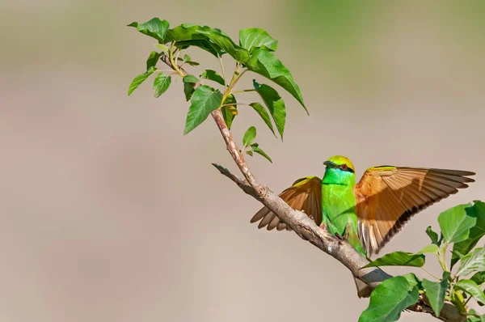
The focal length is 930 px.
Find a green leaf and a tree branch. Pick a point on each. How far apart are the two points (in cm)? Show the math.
Green leaf: pixel (398, 260), depth ≈ 78.4 cm
Tree branch: pixel (306, 222), depth ≈ 86.5 cm
Difference in the image plane ≈ 7.6 cm
Depth difference = 86.5 − 78.4 = 8.1 cm
Straight-line distance = √(difference in the image plane² + depth difference²) = √(7.6² + 8.1²) = 11.1 cm
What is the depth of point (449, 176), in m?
1.21
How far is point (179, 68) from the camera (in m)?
0.92
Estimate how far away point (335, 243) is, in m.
0.86
